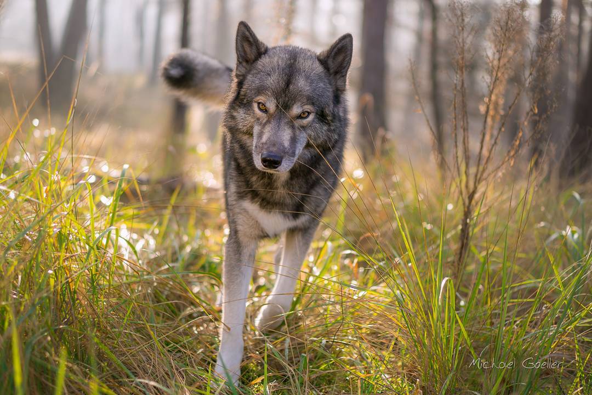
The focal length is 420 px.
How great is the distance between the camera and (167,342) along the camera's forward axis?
2.42 metres

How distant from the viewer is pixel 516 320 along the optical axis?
8.36 feet

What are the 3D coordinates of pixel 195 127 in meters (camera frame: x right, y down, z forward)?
(-2.80, -1.96, 11.68)

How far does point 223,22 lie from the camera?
1107 inches

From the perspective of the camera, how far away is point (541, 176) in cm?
366

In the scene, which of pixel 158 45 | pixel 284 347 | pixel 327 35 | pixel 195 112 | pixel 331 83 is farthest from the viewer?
pixel 158 45

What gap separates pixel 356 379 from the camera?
2.24m

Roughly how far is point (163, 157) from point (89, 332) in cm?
497

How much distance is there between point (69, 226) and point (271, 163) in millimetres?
1094

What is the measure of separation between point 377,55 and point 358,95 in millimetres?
964

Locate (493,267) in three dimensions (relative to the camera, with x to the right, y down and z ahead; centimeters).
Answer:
(162, 58, 345)

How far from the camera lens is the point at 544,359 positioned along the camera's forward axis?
2.03m

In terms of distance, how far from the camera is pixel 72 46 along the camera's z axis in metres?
16.8

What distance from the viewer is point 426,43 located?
1327 cm

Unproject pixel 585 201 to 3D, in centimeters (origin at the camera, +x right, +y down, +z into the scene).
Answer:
(258, 4, 375)

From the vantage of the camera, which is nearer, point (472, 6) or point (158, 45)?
point (472, 6)

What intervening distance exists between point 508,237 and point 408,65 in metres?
1.78

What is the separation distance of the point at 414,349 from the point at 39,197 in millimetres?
2015

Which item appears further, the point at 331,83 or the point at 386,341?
the point at 331,83

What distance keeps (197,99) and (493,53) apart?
2565 mm

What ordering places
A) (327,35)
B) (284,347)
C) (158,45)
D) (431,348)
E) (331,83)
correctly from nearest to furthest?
(431,348) < (284,347) < (331,83) < (327,35) < (158,45)

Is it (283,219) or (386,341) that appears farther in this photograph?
(283,219)

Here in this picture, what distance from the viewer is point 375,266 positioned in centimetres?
226
